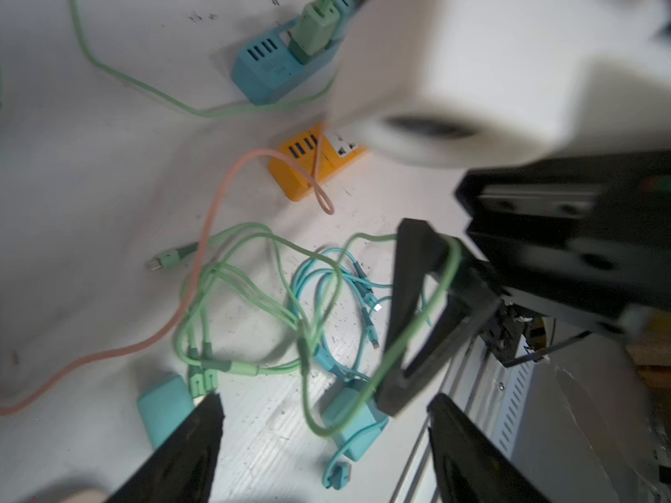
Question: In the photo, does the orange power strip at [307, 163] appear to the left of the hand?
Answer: Yep.

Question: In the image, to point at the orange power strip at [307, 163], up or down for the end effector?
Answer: Should be up.

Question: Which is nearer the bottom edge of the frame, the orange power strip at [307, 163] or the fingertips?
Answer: The fingertips are nearer the bottom of the frame than the orange power strip at [307, 163].

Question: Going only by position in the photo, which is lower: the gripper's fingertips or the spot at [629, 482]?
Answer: The spot at [629, 482] is lower in the photo.

